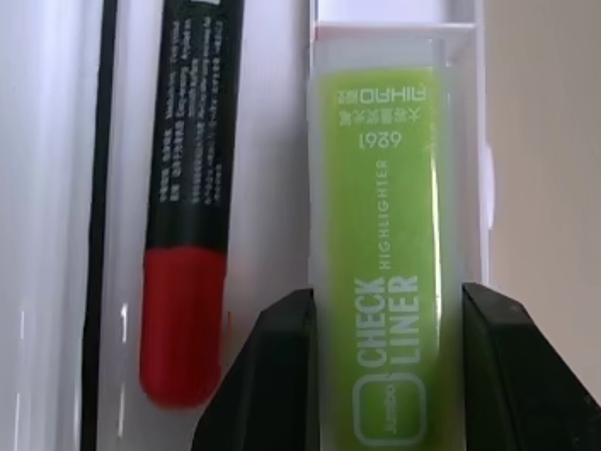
Estimate how far from the lens pixel (300, 203) is. Tell me briefly. -> It's about 0.152 m away.
i need the depth for pixel (465, 251)
Tell me briefly. -> I'd estimate 0.146 m.
what is distance of pixel (46, 308) to the camera
Tell me briefly. -> The camera is 0.137 m from pixel (46, 308).
What is the true 3D distance from pixel (465, 251) to pixel (540, 198)? Tell me briefly. -> Just about 0.024 m.
How far back from the lens is pixel (89, 68)? Tell me briefly. -> Around 0.154 m.
Estimate how far pixel (79, 154) lies from pixel (89, 68) in the physical scene. Tell me briefly. -> Straight line: 0.020 m.
Quick one: depth of pixel (540, 198)? Tell me briefly. -> Approximately 0.155 m.
